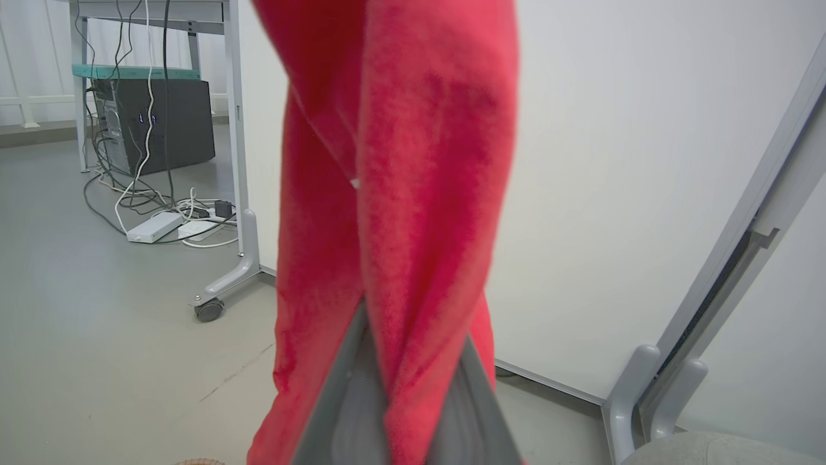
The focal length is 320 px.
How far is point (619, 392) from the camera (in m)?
0.621
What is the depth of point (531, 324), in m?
0.650
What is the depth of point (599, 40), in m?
0.448
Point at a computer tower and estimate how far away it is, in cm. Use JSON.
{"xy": [121, 94], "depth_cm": 138.2}
